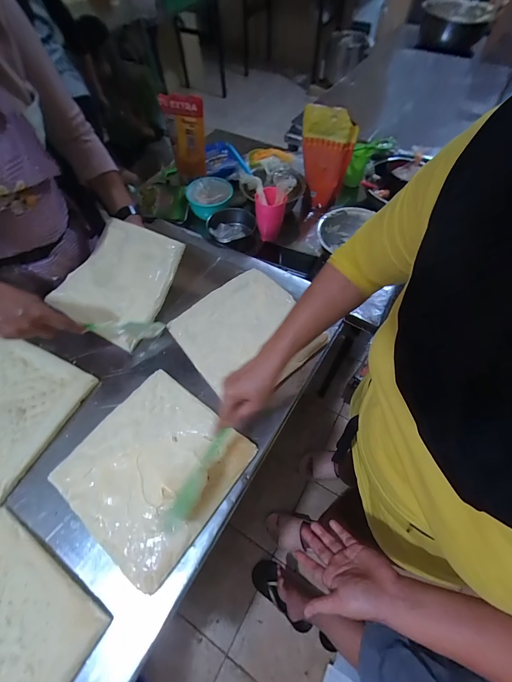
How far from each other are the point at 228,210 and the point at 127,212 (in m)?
0.294

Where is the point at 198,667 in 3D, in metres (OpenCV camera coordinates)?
(-0.182, 1.036, 0.922)

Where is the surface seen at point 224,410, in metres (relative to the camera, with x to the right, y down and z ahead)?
(-0.046, 0.099, 0.419)

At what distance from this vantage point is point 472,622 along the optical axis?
29.2 centimetres

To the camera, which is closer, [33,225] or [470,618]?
[470,618]

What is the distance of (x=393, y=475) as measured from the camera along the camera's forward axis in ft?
1.123

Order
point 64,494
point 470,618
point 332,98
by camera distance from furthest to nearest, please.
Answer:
1. point 332,98
2. point 64,494
3. point 470,618

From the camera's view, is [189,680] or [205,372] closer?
[205,372]

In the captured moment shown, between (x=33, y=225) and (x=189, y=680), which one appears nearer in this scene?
(x=33, y=225)

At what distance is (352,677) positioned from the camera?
2.927 feet

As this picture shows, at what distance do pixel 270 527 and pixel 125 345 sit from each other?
89.5 cm

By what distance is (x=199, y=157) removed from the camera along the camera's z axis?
2.934 ft

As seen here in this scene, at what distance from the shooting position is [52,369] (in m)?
0.573

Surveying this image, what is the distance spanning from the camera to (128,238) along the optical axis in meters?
0.643

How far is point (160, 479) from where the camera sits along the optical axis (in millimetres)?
469

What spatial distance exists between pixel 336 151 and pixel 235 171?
0.328m

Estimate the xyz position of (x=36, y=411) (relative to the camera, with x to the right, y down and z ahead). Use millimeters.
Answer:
(-405, 130, 538)

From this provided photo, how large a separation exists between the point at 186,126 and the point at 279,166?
0.944 feet

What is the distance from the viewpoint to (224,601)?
3.299ft

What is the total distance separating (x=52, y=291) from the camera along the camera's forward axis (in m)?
0.656

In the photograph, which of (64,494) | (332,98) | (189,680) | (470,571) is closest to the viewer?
(470,571)

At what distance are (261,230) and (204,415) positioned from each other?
1.829ft

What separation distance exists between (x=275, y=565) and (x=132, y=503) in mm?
848
